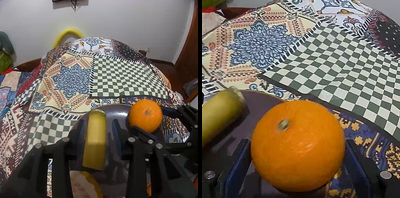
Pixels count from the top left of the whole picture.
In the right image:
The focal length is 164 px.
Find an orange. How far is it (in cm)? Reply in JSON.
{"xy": [298, 146], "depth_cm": 8.7}
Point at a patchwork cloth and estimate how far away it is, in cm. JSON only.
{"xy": [353, 75], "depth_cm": 23.1}
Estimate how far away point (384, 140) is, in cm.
16.3
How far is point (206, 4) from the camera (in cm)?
110.3
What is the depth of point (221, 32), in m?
0.271
